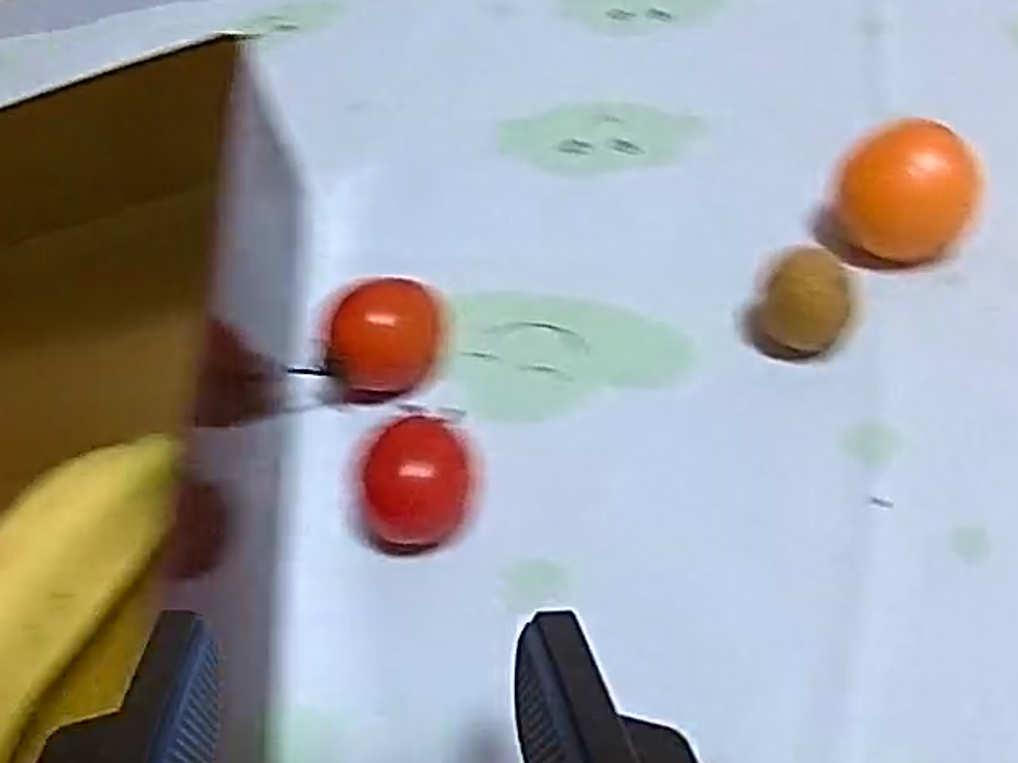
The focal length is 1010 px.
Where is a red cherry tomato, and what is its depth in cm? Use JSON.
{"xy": [417, 471], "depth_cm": 20.1}
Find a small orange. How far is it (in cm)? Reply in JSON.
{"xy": [907, 198], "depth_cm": 21.8}
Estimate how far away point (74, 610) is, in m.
0.195
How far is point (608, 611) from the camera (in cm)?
18.8
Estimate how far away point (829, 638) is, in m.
0.168
